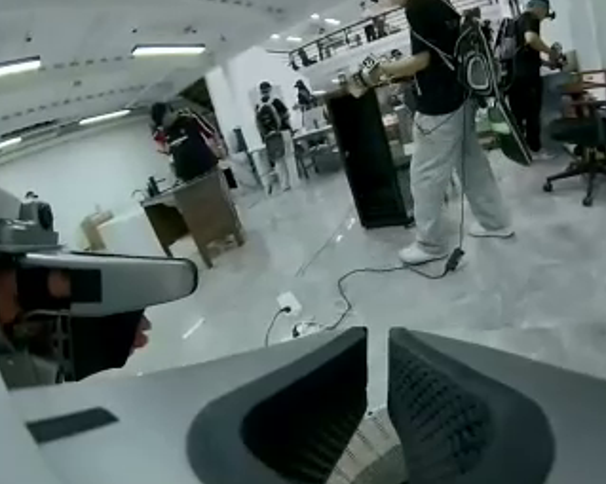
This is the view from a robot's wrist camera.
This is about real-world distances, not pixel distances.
### How much is the distance from the point at x=263, y=287 to the point at x=435, y=327? Roughly is fine. Spell it out.
One hundred twenty-one centimetres.

### Depth to the point at x=506, y=217, please. Roughly is fine. Spell it out.
One hundred thirty-four centimetres.

### So how far is the point at x=367, y=308 from the point at x=303, y=177? Roughly is fine. Spell it out.
Three hundred sixty-nine centimetres.

